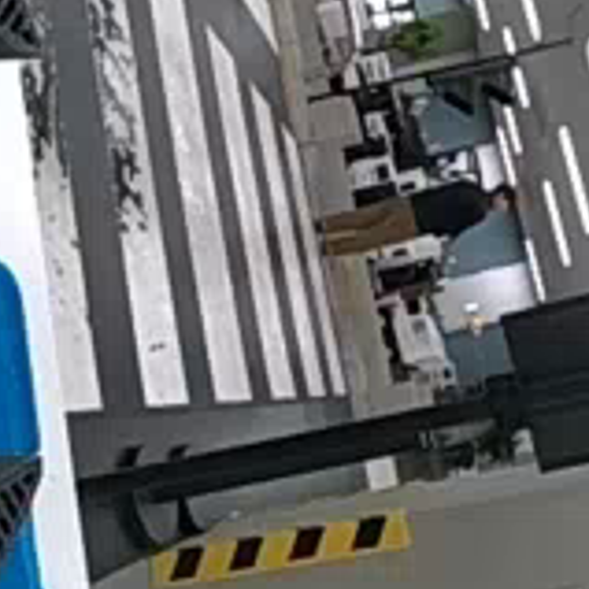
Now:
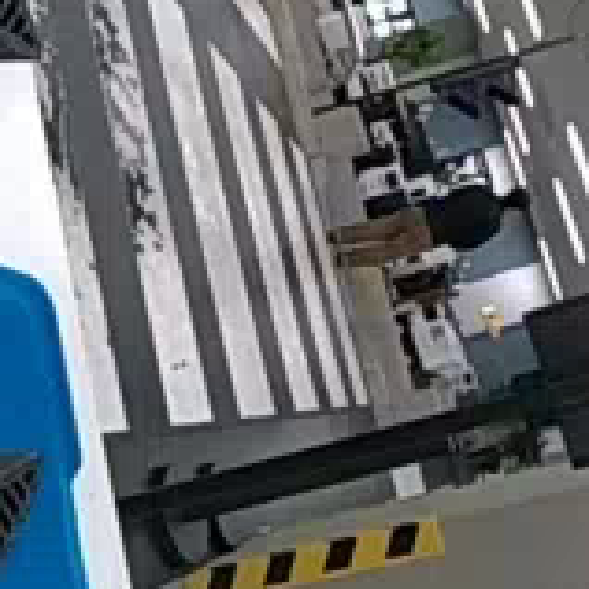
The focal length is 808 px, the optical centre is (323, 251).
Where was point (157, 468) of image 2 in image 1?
[129, 449]
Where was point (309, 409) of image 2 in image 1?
[286, 396]
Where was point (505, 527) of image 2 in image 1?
[471, 525]
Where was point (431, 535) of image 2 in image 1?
[398, 528]
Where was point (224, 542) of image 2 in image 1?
[193, 525]
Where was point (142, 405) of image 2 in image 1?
[117, 384]
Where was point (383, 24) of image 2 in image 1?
[383, 15]
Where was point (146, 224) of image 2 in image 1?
[131, 203]
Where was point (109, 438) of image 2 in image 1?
[79, 417]
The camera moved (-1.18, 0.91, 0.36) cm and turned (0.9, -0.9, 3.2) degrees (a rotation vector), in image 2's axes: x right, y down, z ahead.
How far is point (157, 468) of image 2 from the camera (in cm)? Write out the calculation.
In image 1: (129, 449)
Lens distortion: small
Without the rotation = (129, 449) rotated by (-0.9, 0.9, -3.2) degrees = (153, 472)
Parallax in x = 153 - 157 = -4 px, too small to triangulate
Estimated depth ≈ 251.4 cm
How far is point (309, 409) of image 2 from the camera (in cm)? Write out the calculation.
In image 1: (286, 396)
Lens distortion: small
Without the rotation = (286, 396) rotated by (-0.9, 0.9, -3.2) degrees = (307, 411)
Parallax in x = 307 - 309 = -2 px, too small to triangulate
Estimated depth ≈ 456.9 cm
